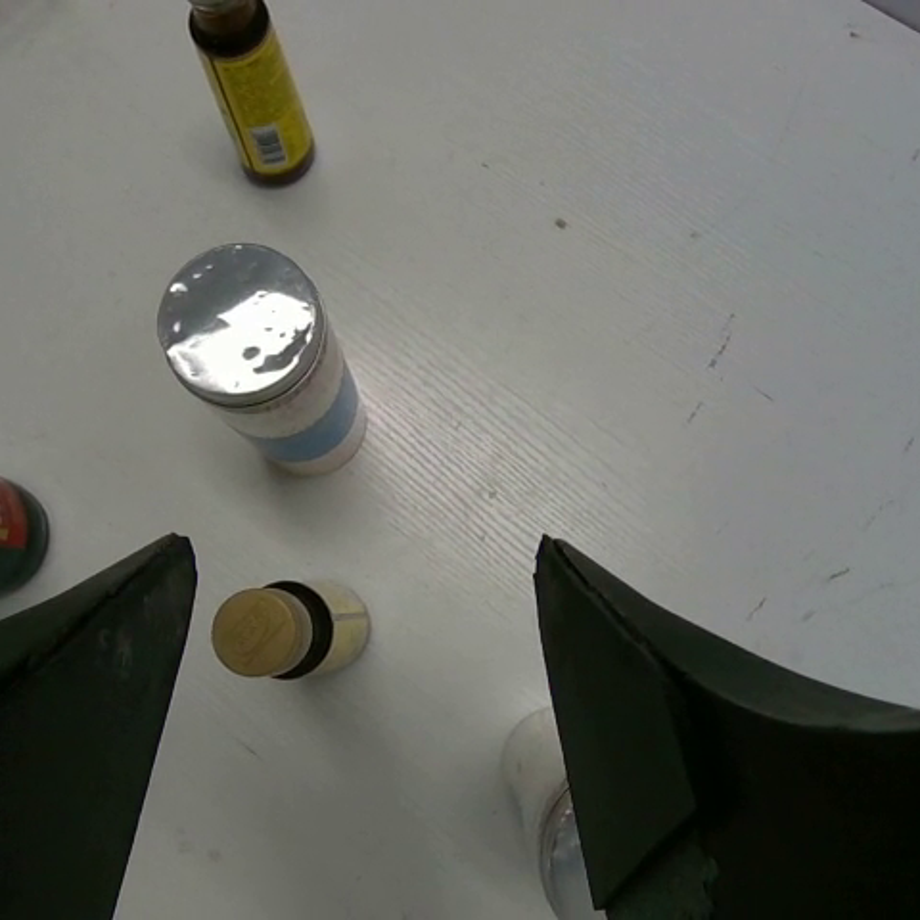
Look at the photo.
> Tell the distance of the fingers tips to the amber bottle seen at column 284, row 633. I need it in cm. Reply in plain English.
The amber bottle seen at column 284, row 633 is 10.1 centimeters away.
